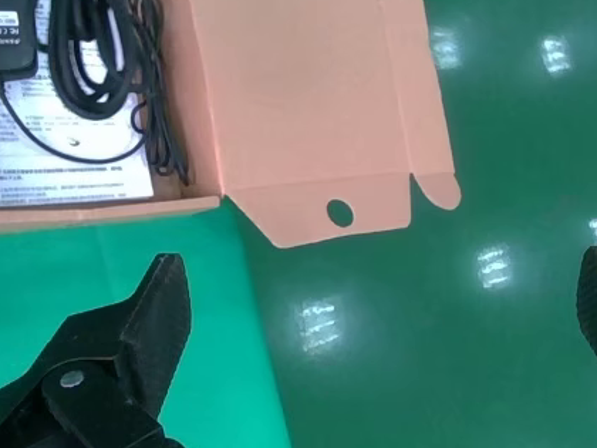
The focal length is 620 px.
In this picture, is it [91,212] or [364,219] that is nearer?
[91,212]

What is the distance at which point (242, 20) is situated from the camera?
1.485 ft

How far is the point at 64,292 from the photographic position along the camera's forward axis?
1.308ft

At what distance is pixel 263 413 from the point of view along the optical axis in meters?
0.468

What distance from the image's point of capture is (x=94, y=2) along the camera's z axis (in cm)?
43.0

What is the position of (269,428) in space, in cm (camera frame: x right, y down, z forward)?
(-2.1, 15.5, 46.8)

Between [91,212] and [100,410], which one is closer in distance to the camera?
[100,410]

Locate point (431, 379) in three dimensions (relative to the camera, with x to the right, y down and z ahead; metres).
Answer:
(0.129, 0.150, 0.587)

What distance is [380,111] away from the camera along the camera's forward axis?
51.2 cm

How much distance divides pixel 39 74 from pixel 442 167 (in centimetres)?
32.4

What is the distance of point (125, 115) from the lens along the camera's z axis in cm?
44.2

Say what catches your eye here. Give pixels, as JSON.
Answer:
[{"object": "cable", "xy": [85, 23]}]

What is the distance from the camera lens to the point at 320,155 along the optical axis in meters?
0.472

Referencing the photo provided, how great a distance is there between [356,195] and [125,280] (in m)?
0.181

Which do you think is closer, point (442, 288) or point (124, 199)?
point (124, 199)

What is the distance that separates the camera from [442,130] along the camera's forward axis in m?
0.550

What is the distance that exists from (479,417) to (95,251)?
0.422 metres

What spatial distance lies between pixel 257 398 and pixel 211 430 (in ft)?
0.143
